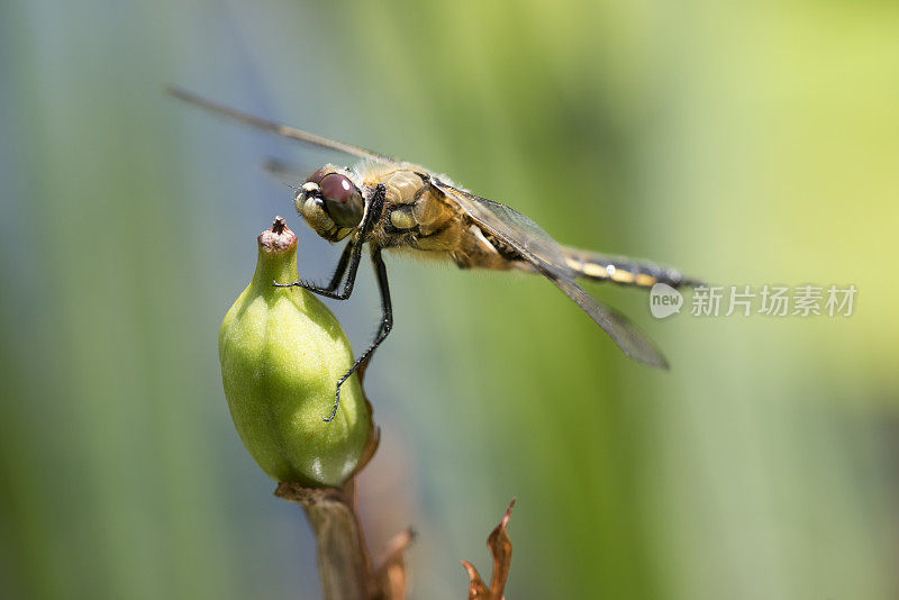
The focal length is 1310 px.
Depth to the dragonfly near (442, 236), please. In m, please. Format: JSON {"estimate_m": 0.136}
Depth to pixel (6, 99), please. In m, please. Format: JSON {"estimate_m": 0.143}
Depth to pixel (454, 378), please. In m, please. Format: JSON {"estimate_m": 0.154}
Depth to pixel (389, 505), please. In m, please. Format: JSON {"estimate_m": 0.145}
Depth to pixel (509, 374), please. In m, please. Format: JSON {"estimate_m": 0.149}
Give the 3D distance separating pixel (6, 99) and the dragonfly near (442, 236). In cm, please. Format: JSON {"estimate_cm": 5.0}
